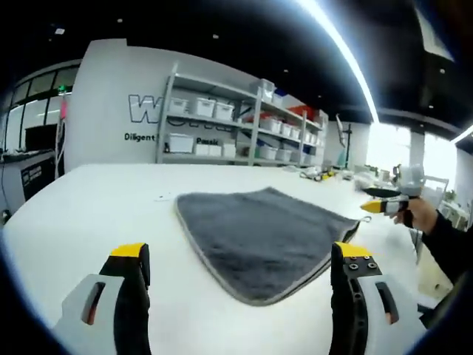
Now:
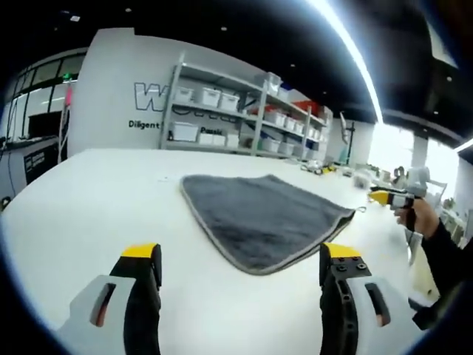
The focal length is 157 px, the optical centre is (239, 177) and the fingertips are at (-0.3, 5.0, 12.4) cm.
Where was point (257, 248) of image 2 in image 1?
[259, 278]
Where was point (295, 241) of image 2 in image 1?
[300, 265]
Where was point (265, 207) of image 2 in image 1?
[265, 226]
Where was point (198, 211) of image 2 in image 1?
[194, 236]
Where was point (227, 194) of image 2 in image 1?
[224, 213]
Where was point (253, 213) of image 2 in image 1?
[253, 235]
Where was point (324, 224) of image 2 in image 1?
[328, 240]
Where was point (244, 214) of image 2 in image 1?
[244, 236]
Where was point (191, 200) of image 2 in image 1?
[186, 222]
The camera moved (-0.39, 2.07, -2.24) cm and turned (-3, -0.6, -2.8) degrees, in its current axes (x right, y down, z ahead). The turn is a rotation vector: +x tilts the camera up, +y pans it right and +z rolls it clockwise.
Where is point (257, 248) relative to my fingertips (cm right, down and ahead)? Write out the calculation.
Match in image 1: (259, 278)
Lens distortion: too large to triangulate
Depth by eye ≈ 18.8 cm
Right of the camera ≈ 2.4 cm
Down from the camera ≈ 9.2 cm
From the fingertips = (right, down, depth) - fingertips = (2.4, 9.2, 18.8) - (-0.3, 5.0, 12.4) = (2.7, 4.2, 6.4) cm
Between the fingers? no
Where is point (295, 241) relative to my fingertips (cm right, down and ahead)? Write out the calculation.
Match in image 1: (300, 265)
Lens distortion: too large to triangulate
Depth by eye ≈ 21.1 cm
Right of the camera ≈ 8.5 cm
Down from the camera ≈ 9.5 cm
From the fingertips = (right, down, depth) - fingertips = (8.5, 9.5, 21.1) - (-0.3, 5.0, 12.4) = (8.8, 4.5, 8.7) cm
Between the fingers? no
